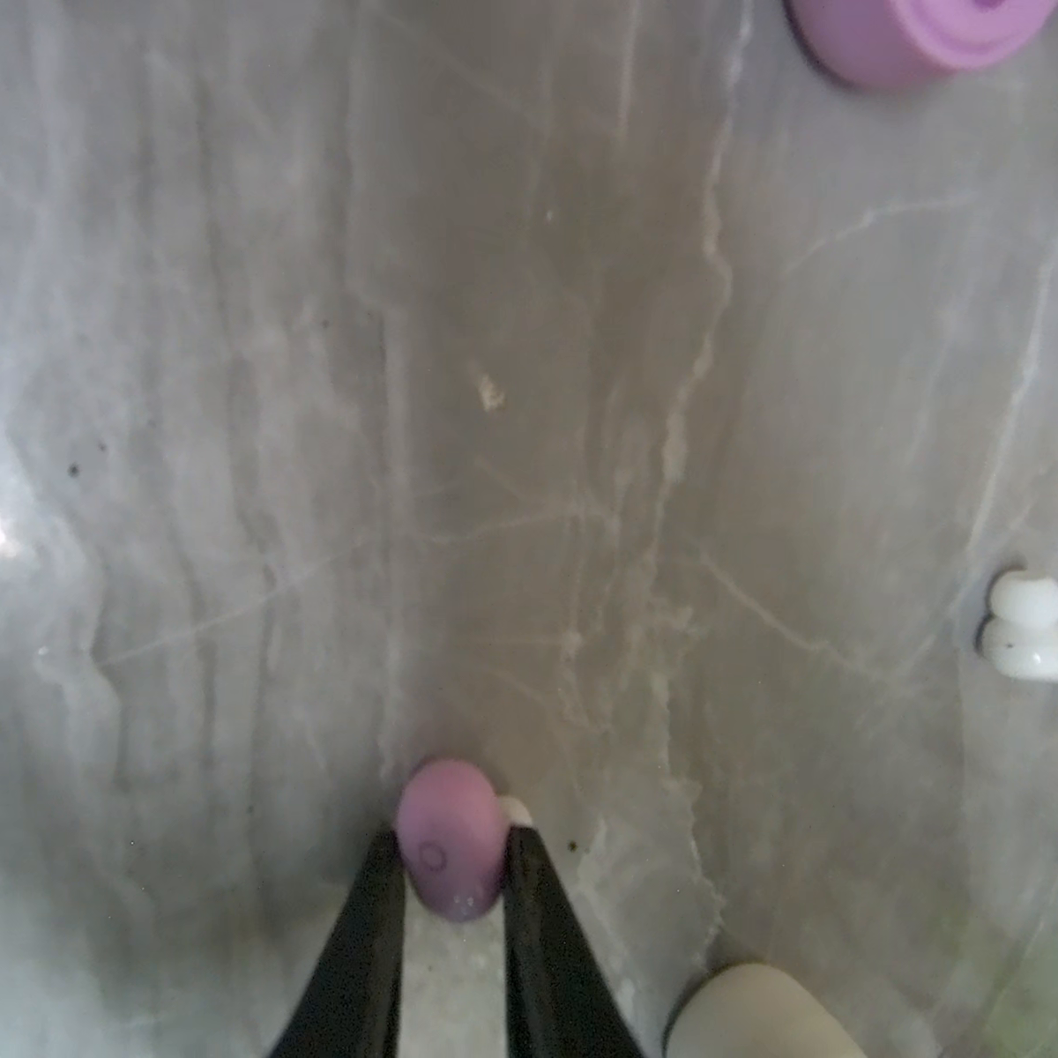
Copying the photo's arrangement of the lilac-pink rounded plastic earbud at (443, 812) and the white glossy two-lobed earbud at (1031, 628) onto a shelf, which side would the white glossy two-lobed earbud at (1031, 628) occupy, right or left? Right
From the camera's view, does putting your hand on the left side of the lilac-pink rounded plastic earbud at (443, 812) and pushing move the lilac-pink rounded plastic earbud at (443, 812) toward the white glossy two-lobed earbud at (1031, 628)? Yes
Suppose someone stood far beyond both objects, looking straight back toward the camera. Which would be farther from them, the white glossy two-lobed earbud at (1031, 628) or the lilac-pink rounded plastic earbud at (443, 812)? The lilac-pink rounded plastic earbud
Should the photographer's focus distance for the lilac-pink rounded plastic earbud at (443, 812) be set farther or nearer compared with that for the white glossy two-lobed earbud at (1031, 628)? Nearer
